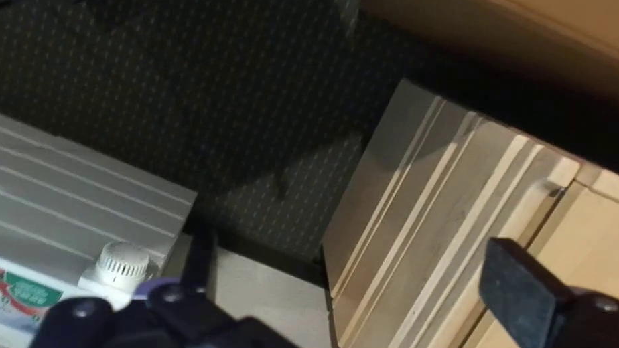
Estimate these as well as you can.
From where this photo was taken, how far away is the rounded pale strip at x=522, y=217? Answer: 47.6cm
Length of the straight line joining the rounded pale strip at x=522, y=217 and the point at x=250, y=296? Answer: 66.3cm
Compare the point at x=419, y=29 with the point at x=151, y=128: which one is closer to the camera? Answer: the point at x=419, y=29
